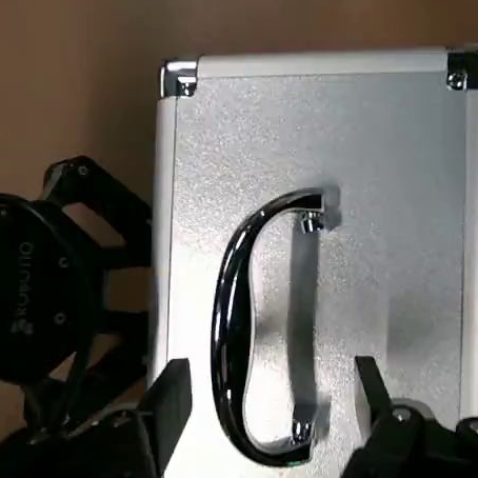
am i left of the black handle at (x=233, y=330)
no
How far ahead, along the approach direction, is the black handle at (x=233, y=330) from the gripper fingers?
8 mm
